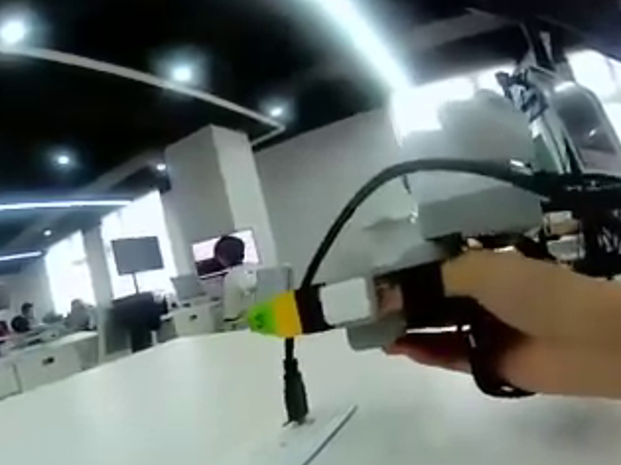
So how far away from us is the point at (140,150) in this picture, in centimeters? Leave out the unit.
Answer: 477
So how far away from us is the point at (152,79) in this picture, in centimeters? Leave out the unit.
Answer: 314
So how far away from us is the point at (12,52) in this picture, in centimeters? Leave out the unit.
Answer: 197
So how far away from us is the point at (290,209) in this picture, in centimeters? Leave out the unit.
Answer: 579
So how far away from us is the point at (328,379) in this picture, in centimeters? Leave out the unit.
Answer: 39
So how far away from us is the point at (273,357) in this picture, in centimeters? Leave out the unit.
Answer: 54
